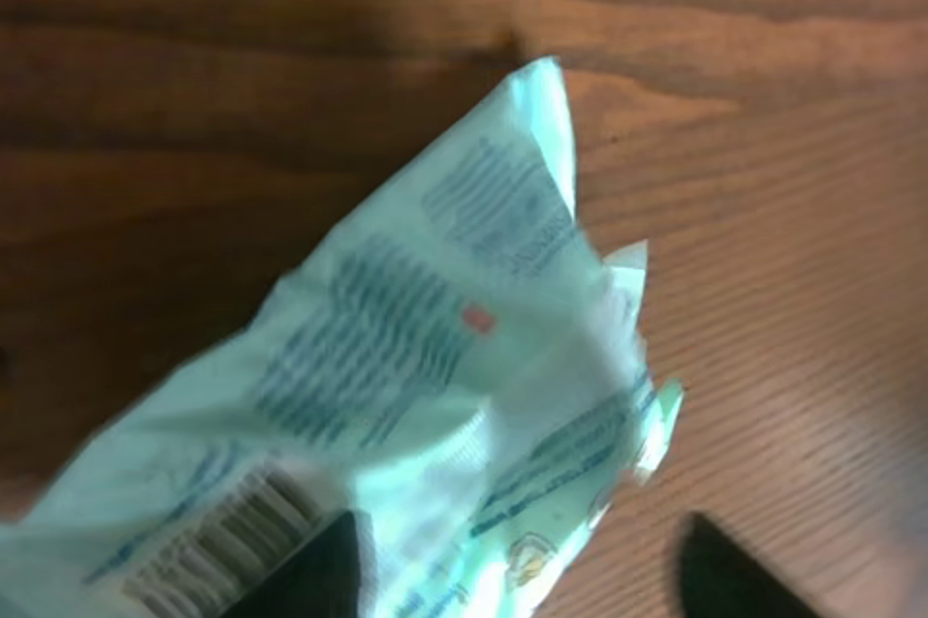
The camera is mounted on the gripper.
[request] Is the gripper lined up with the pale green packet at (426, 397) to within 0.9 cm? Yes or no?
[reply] No.
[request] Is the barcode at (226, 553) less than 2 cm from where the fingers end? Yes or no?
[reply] No.
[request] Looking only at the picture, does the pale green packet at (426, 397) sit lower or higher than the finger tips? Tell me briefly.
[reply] The pale green packet at (426, 397) is higher in the picture.
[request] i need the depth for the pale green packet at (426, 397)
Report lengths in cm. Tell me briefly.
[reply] 10.7 cm.
